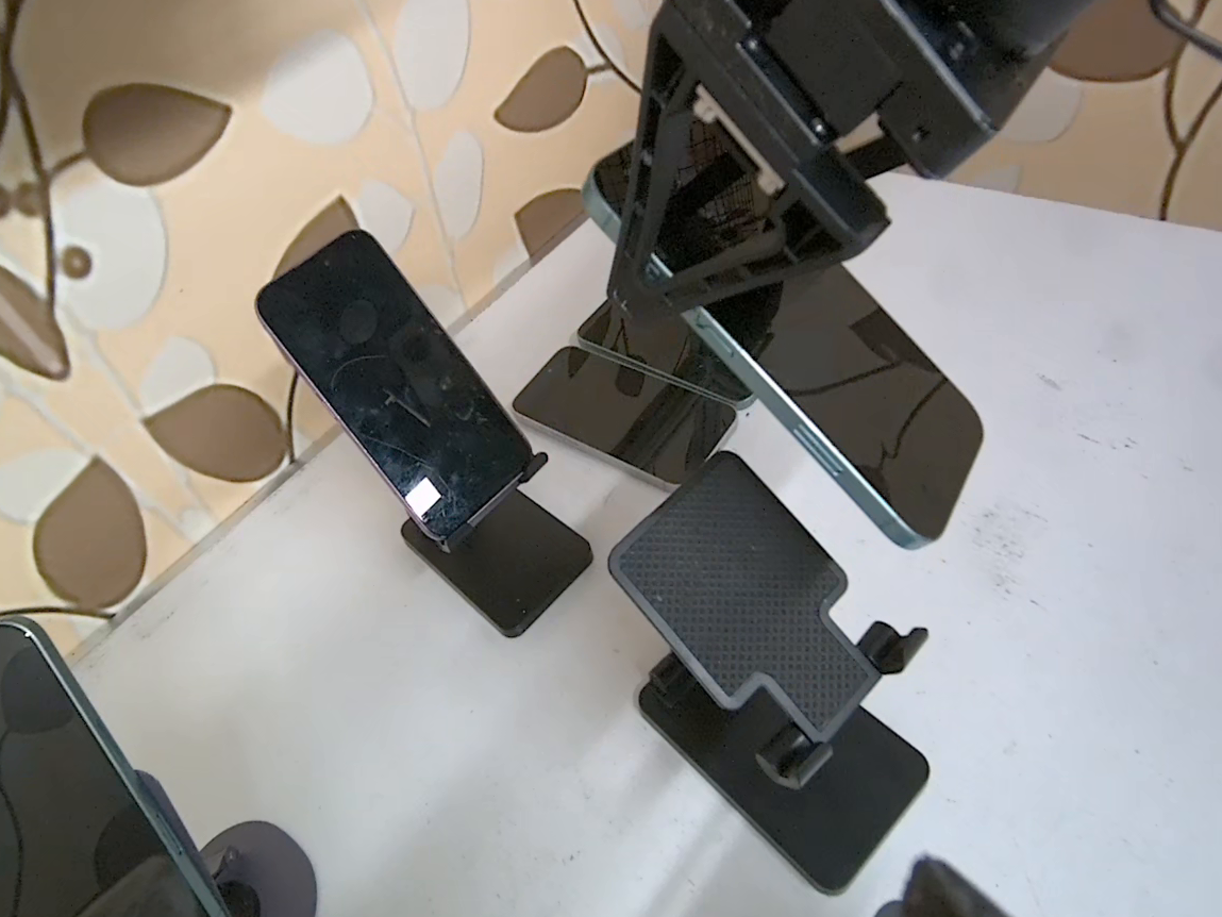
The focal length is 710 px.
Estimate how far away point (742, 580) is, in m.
0.26
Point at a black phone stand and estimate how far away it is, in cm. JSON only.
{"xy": [518, 561], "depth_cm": 42.1}
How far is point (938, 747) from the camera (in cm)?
31.2
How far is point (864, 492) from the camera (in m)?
0.21
